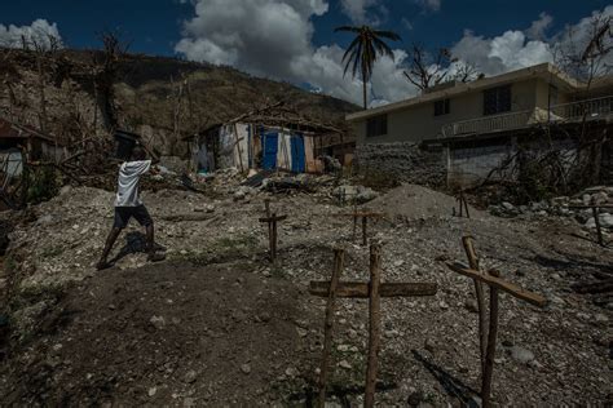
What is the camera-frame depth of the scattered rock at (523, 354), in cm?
307.2
